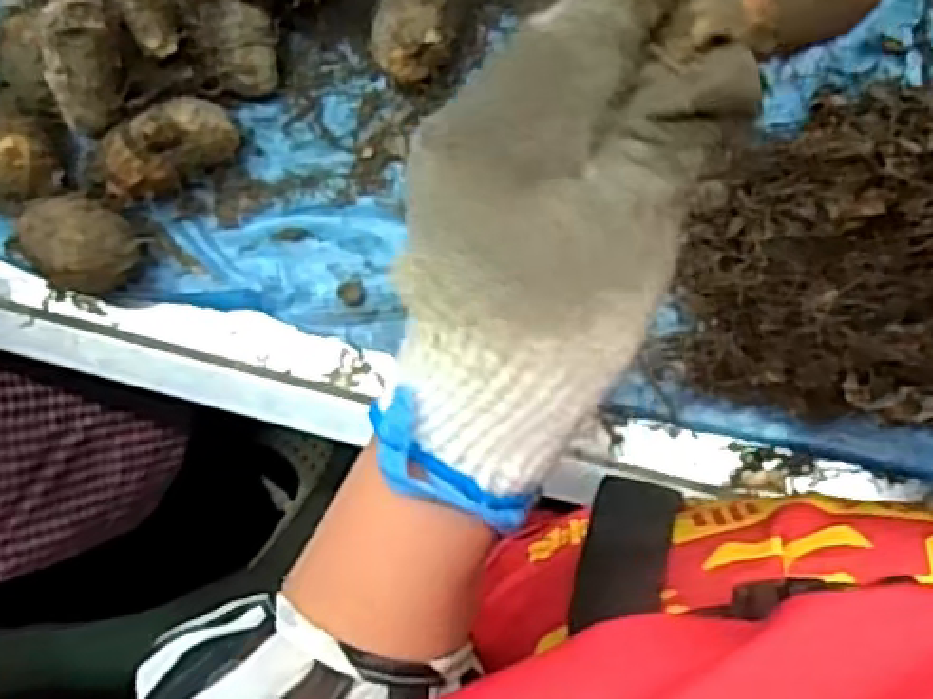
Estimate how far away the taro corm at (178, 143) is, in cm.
50.5
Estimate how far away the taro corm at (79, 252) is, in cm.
51.2
